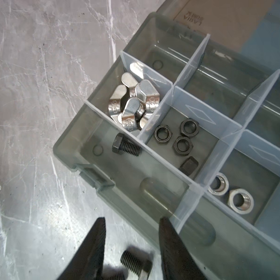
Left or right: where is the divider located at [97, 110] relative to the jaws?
Left.
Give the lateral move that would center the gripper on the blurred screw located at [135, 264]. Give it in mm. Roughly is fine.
6 mm right.
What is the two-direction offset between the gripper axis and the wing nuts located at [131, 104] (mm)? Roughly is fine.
1 mm right, then 36 mm up.
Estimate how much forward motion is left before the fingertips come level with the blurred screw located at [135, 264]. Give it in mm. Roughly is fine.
Approximately 32 mm.
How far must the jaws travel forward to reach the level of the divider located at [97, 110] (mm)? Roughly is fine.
Approximately 96 mm.
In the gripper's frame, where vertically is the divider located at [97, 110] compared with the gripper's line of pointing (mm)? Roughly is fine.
36 mm up.
